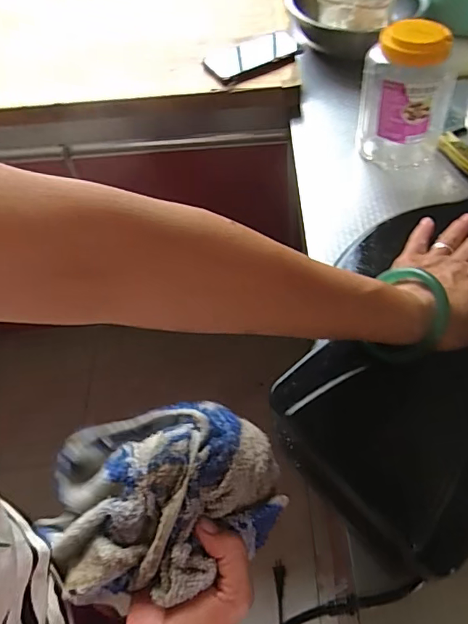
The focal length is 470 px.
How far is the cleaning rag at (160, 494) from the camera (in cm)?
35.5
